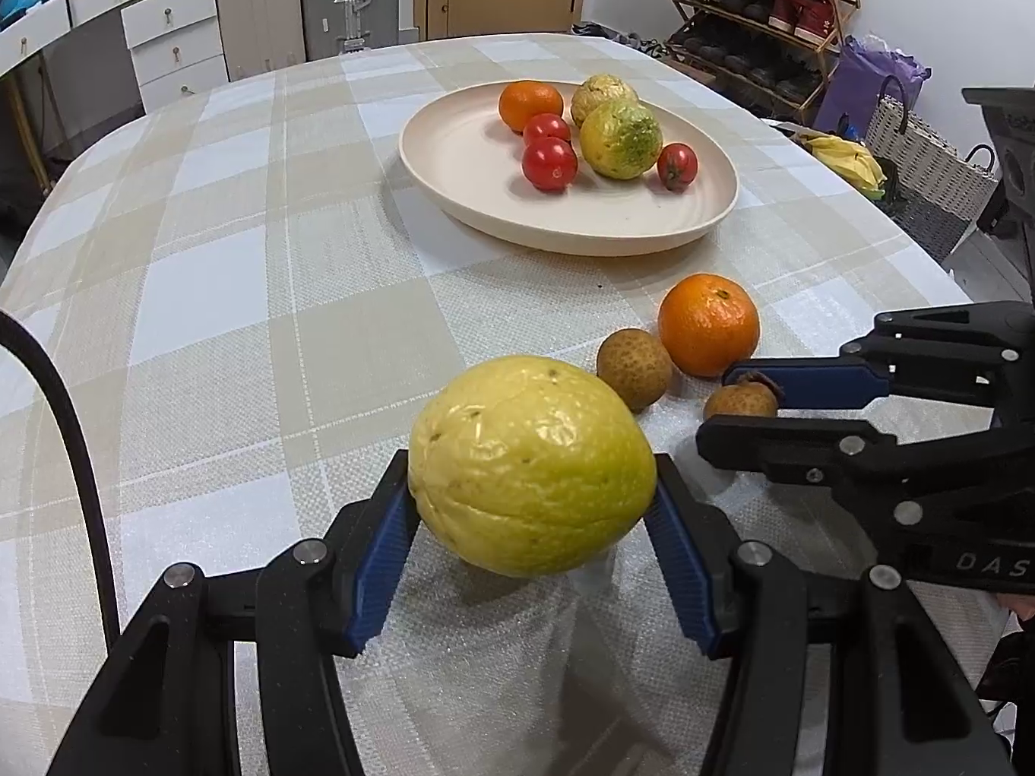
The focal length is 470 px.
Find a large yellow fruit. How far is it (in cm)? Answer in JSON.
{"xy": [529, 460], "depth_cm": 9.4}
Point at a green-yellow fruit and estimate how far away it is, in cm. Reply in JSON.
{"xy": [621, 134], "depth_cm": 28.1}
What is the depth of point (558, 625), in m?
0.137
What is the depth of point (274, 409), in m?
0.179
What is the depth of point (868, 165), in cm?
80.0
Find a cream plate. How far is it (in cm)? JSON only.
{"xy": [457, 145], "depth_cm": 32.6}
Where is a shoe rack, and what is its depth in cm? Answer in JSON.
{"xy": [824, 59], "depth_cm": 132.4}
